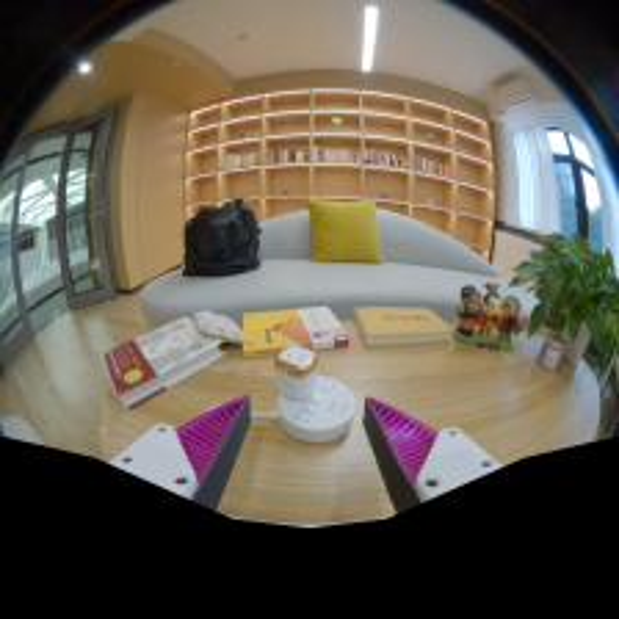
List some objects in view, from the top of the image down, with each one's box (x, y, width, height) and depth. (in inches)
yellow pillow: [307, 199, 77, 64], 49.0 in
black backpack: [182, 199, 81, 77], 36.9 in
gray sofa: [141, 210, 395, 119], 50.8 in
colorful figurine: [478, 282, 25, 55], 17.4 in
colorful figurine: [456, 285, 28, 52], 17.1 in
colorful figurine: [500, 296, 28, 41], 15.9 in
tan book: [354, 307, 99, 38], 19.2 in
white patterned pouch: [193, 310, 53, 35], 16.2 in
red and white book: [105, 318, 119, 91], 12.0 in
small jar: [276, 345, 42, 56], 10.4 in
white round power strip: [276, 376, 80, 66], 10.7 in

